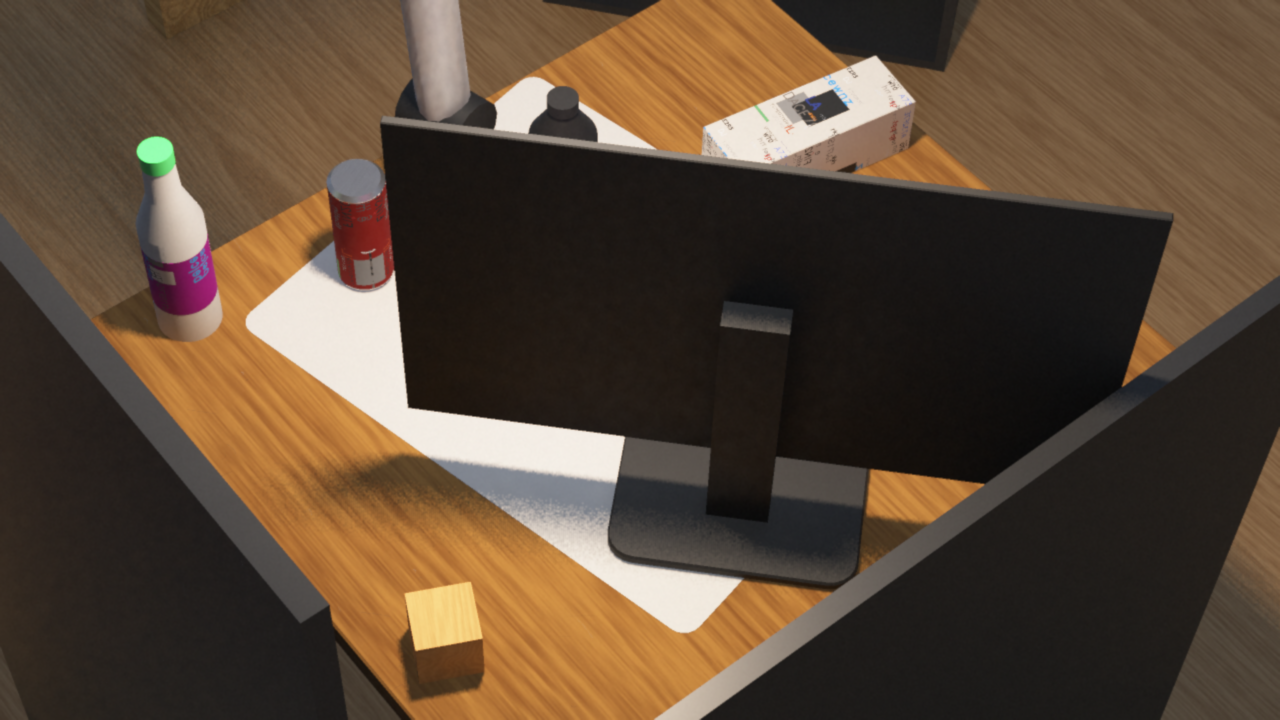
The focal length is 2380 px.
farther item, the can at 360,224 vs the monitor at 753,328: the can
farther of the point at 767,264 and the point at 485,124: the point at 485,124
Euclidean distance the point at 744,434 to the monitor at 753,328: 0.14m
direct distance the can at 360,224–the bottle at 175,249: 0.17m
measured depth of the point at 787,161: 2.27m
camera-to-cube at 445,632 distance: 1.95m
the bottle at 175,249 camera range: 2.09m
